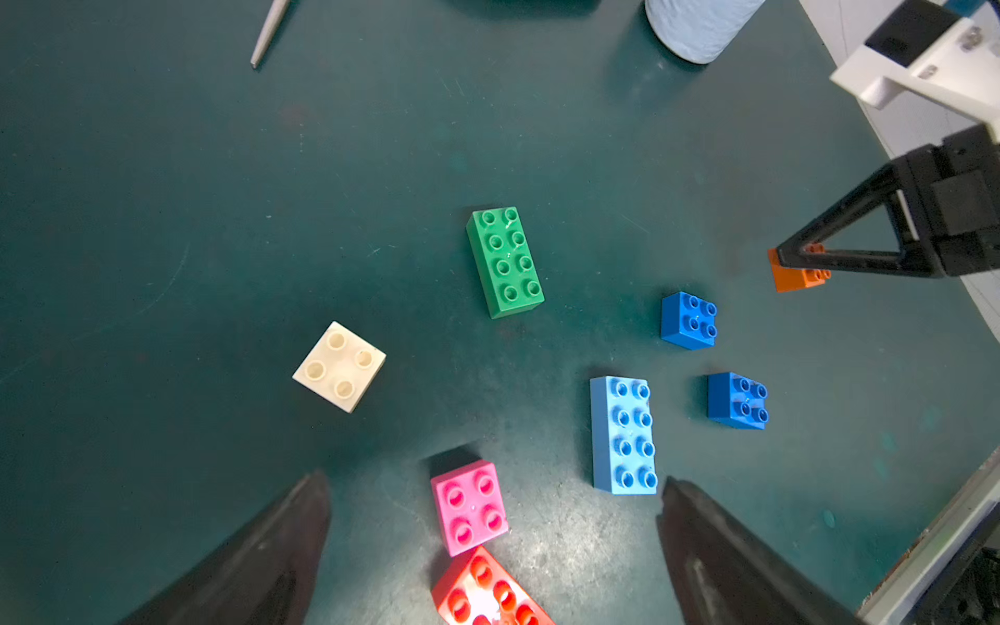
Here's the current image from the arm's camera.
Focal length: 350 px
Between the pink brick at x=469, y=508 and the cream brick at x=339, y=366, which lies closer to the gripper fingers? Answer in a sentence. My pick is the pink brick.
Along the gripper frame's vertical axis, how far is the red brick at x=487, y=595 from where the gripper points? (Unit: m) Tell me briefly. Looks like 0.102m down.
What lateral correction lines the TCP up with the red brick at x=487, y=595? (Unit: m) Tell me briefly. Roughly 0.004m to the left.
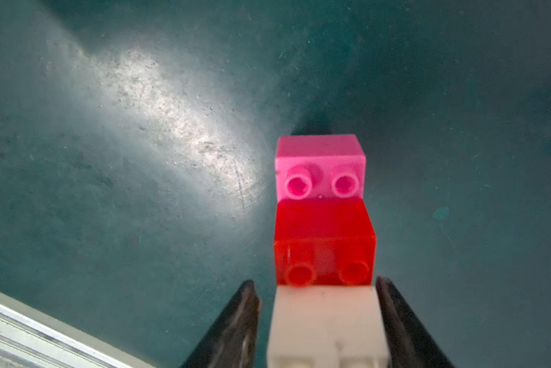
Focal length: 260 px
What lateral correction lines the TCP up with the cream brick at x=327, y=326? (Unit: m) Tell me briefly. Roughly 0.005m to the right.
